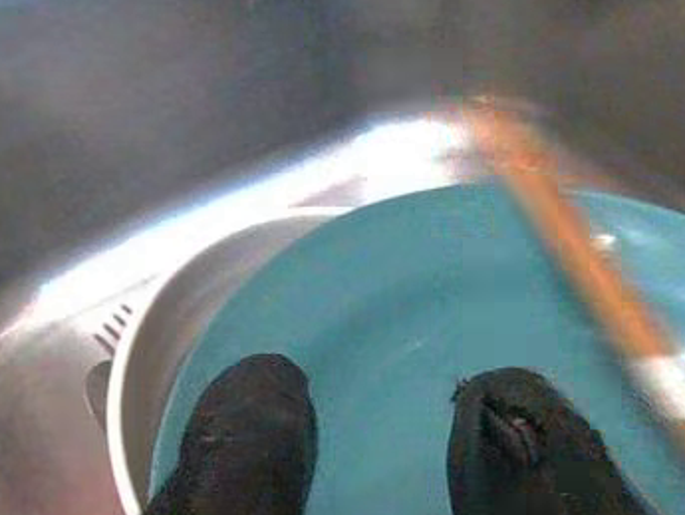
Under 200 mm from the camera, the spot at (24, 279)?
(1) Yes
(2) No
(2)
Checking: how far is the spot at (181, 126) from my camera right now?
(1) 342 mm
(2) 78 mm
(3) 209 mm
(4) 128 mm
(1)
Find the depth of the spot at (169, 82).
(1) 227 mm
(2) 332 mm
(3) 486 mm
(4) 155 mm
(2)
